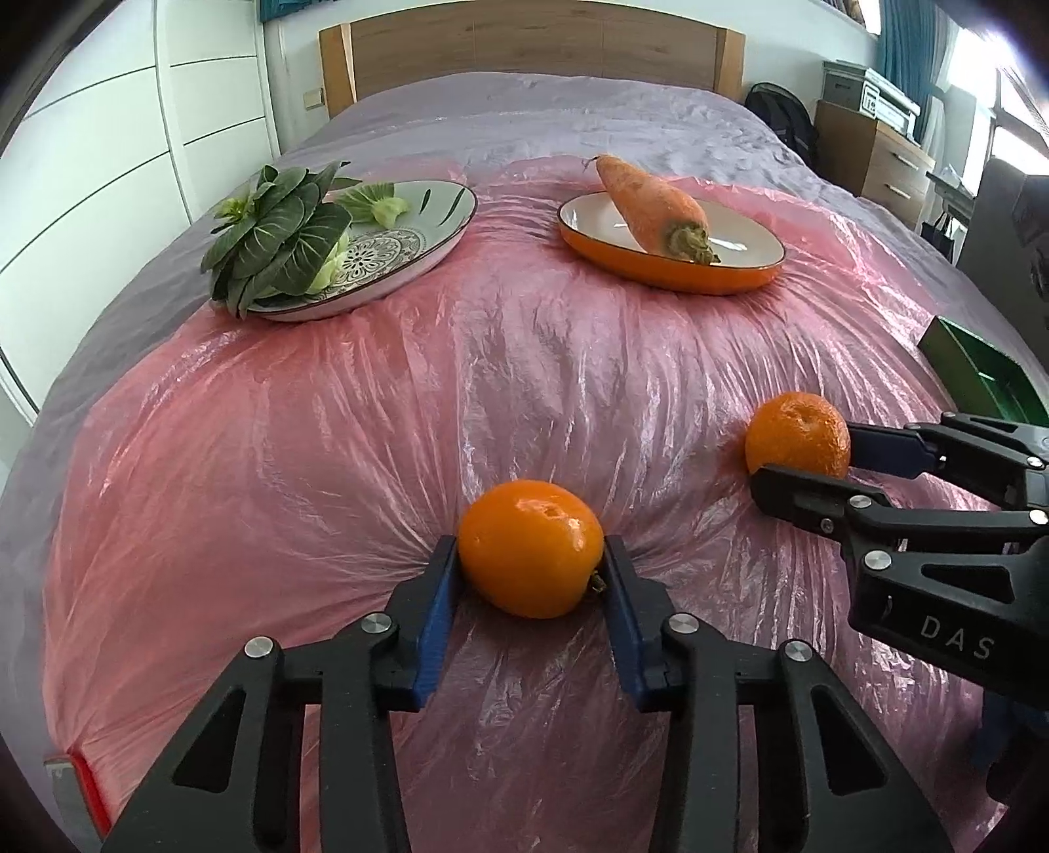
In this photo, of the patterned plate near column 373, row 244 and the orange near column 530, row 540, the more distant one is the patterned plate.
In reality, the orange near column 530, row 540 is 3.7 centimetres wide.
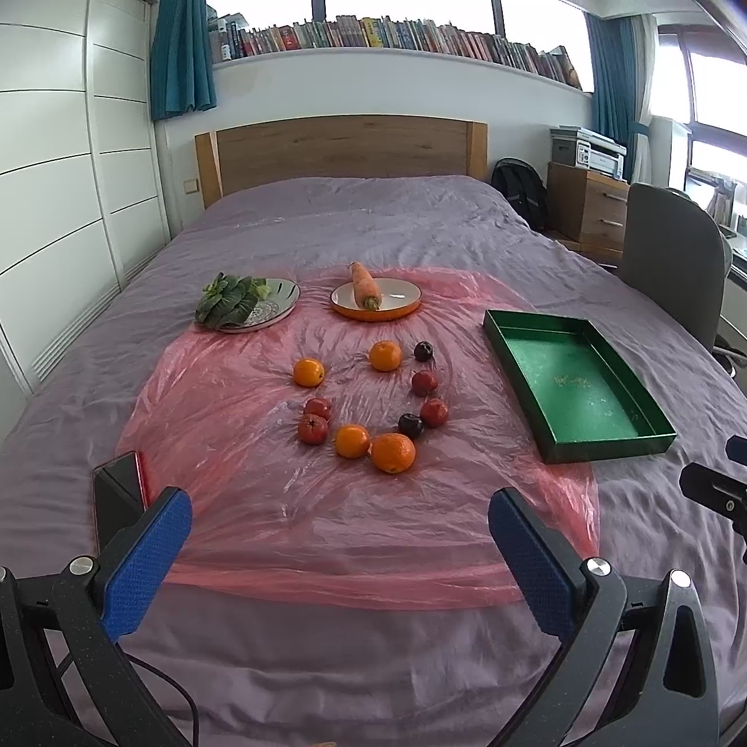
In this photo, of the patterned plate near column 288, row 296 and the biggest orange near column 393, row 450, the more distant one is the patterned plate.
